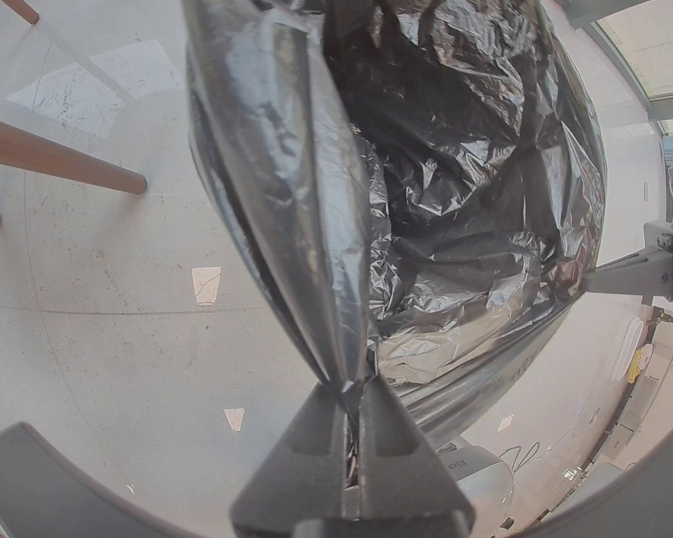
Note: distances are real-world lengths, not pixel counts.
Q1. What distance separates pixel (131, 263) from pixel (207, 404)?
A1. 0.257 m

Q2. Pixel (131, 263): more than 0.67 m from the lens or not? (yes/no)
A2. no

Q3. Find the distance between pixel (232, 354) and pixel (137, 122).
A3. 0.374 m

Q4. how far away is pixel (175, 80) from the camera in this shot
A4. 0.242 m

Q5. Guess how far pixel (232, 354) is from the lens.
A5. 0.349 m

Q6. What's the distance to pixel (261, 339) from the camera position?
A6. 0.356 m

